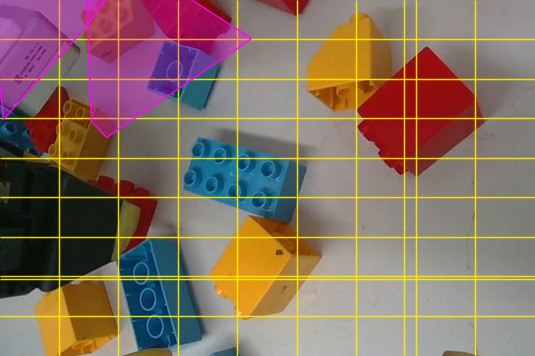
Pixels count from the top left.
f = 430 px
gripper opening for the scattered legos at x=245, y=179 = 1.2 in.
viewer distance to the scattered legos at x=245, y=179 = 8.9 in.
